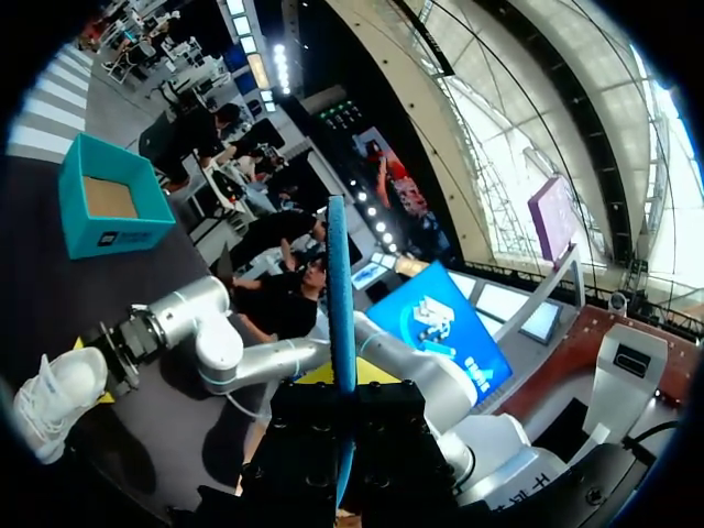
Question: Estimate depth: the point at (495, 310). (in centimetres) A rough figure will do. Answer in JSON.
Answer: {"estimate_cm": 289}

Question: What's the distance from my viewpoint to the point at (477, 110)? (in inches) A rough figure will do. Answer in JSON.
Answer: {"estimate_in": 143}

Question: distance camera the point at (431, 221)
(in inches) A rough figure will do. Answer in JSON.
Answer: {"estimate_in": 227}

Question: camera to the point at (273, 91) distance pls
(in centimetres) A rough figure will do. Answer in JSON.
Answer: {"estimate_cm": 463}

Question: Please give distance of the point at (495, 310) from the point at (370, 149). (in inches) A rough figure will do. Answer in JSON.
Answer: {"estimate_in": 185}

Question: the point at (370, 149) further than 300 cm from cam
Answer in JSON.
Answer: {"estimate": true}

